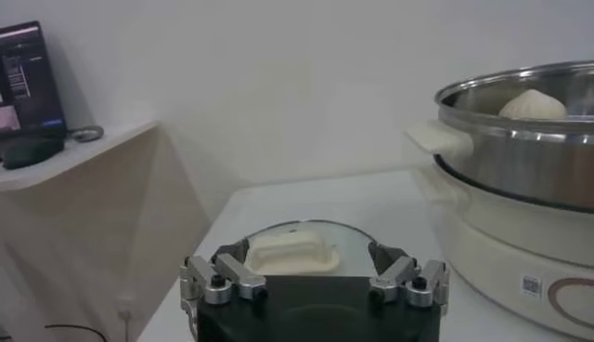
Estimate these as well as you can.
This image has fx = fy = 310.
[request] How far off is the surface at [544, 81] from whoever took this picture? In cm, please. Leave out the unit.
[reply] 42.1
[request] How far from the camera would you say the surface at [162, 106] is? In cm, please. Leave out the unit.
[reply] 74.6
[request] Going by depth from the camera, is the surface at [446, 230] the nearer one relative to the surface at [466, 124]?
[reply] no
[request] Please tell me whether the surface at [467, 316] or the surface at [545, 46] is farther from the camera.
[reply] surface at [545, 46]
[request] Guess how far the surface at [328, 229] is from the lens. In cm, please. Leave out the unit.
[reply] 54.3
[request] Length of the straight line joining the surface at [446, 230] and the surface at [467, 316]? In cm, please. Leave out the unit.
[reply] 10.2
